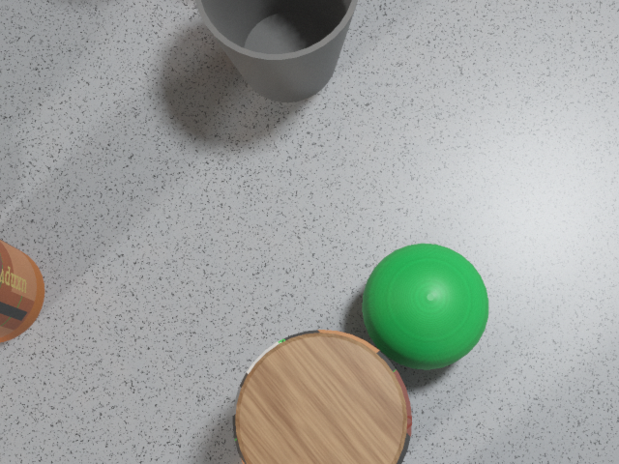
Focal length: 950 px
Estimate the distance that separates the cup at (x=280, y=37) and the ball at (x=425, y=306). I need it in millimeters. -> 198
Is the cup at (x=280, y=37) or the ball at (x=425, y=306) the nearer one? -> ball
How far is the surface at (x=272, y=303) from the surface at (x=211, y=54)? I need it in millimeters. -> 156
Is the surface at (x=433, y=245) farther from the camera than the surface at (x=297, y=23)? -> no
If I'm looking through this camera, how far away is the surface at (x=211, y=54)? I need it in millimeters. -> 571
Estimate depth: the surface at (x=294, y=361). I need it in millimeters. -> 428
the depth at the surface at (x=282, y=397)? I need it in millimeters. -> 425
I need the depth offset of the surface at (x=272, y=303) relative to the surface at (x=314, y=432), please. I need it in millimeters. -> 117
